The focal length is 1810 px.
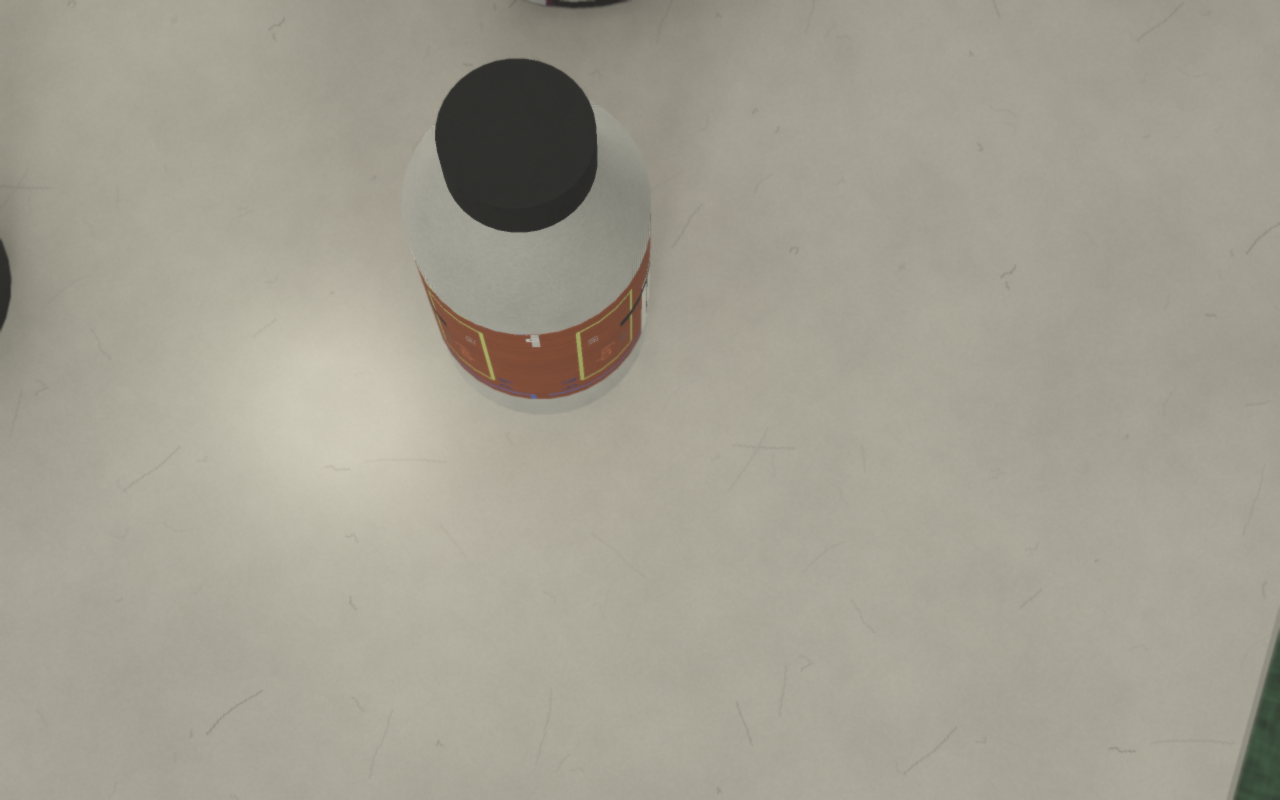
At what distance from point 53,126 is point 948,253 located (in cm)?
22.7

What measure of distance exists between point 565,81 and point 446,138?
25 mm

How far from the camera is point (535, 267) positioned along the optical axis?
35.4 cm

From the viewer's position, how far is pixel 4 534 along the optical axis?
16.99 inches

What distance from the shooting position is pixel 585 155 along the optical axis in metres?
0.34

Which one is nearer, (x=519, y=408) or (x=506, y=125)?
(x=506, y=125)

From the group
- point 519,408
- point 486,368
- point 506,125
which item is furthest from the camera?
point 519,408

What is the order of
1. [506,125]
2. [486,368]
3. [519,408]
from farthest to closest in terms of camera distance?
[519,408], [486,368], [506,125]

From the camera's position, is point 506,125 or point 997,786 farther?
point 997,786

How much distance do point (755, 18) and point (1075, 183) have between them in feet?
0.30

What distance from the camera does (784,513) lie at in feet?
1.42

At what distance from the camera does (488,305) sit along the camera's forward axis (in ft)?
1.19

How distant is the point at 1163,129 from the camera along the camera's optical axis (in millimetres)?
459

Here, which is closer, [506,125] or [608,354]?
[506,125]

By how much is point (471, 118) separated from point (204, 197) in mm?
140

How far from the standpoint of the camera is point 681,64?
0.46 meters

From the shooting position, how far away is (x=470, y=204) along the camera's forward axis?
1.109 feet

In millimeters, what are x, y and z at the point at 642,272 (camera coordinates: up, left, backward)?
(27, -1, -386)

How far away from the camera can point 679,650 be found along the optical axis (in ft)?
1.40

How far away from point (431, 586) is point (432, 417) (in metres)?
0.04

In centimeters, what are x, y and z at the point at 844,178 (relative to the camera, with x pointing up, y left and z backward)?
(5.6, -5.1, -45.5)

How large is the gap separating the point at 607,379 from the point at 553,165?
0.10 metres

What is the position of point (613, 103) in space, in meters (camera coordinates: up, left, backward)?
(0.075, 0.007, -0.460)
